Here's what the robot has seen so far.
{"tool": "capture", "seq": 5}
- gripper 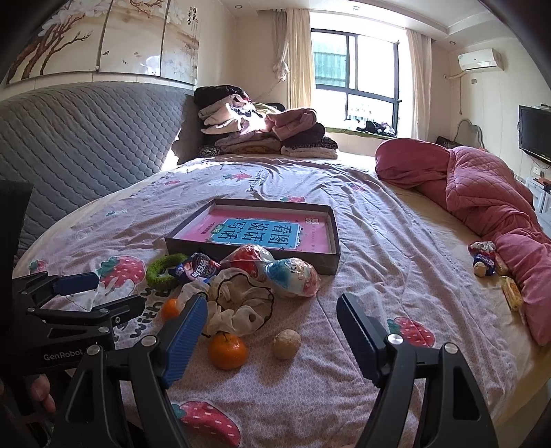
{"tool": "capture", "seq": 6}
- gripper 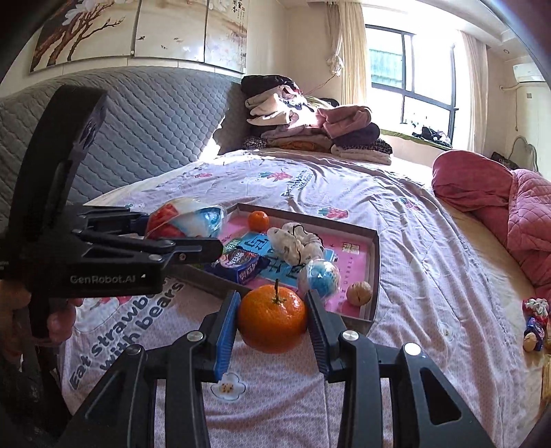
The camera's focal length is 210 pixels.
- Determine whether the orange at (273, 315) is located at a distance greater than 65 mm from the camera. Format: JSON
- {"value": true}
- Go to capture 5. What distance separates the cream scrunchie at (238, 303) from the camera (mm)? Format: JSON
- {"value_mm": 233}
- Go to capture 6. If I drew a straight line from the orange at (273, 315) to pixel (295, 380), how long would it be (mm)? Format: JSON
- {"value_mm": 123}
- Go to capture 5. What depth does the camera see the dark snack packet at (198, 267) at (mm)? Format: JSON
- {"value_mm": 277}
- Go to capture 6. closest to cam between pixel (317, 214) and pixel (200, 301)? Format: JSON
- {"value": "pixel (200, 301)"}
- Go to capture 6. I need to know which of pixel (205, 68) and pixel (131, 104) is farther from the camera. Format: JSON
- {"value": "pixel (205, 68)"}
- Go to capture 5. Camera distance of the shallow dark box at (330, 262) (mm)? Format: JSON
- {"value_mm": 309}
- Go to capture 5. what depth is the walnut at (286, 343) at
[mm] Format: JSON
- {"value_mm": 190}
